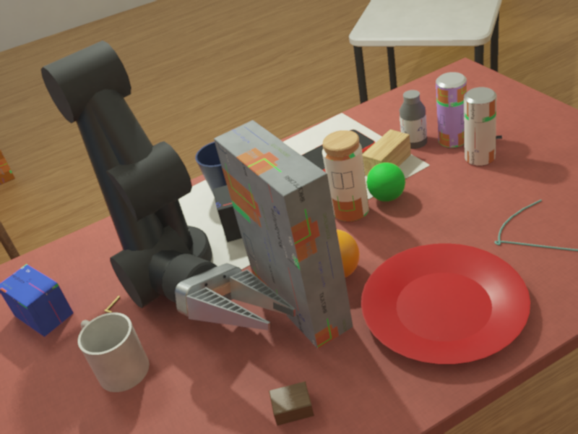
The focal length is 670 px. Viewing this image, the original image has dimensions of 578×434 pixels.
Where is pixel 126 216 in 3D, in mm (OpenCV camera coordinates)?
(-244, -1, 1010)

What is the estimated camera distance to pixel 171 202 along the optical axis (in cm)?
103.7

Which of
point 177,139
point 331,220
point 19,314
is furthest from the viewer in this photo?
point 177,139

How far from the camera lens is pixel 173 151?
1016mm

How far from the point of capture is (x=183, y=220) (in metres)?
1.08

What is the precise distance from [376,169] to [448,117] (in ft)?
0.62

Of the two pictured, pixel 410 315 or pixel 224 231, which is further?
pixel 224 231

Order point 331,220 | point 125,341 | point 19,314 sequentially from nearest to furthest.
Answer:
point 331,220 → point 125,341 → point 19,314

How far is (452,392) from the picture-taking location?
2.790 feet

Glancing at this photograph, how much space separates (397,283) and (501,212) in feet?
0.77

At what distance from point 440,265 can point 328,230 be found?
0.26 m

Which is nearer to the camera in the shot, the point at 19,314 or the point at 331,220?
the point at 331,220

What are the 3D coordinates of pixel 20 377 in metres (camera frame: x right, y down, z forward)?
(-0.398, 0.238, 0.998)

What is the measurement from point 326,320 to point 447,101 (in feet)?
1.64

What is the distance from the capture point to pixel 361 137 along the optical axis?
1.32 m

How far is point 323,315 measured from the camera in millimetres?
914

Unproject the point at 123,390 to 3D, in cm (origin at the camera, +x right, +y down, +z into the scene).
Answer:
(-23.2, 24.3, 94.4)

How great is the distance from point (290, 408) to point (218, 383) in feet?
0.43

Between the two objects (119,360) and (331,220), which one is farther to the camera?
(119,360)

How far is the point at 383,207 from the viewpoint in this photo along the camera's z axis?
1.16 m

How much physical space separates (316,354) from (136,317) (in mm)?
303

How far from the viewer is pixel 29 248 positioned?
2.35 meters

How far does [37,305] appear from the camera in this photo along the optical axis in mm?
1028
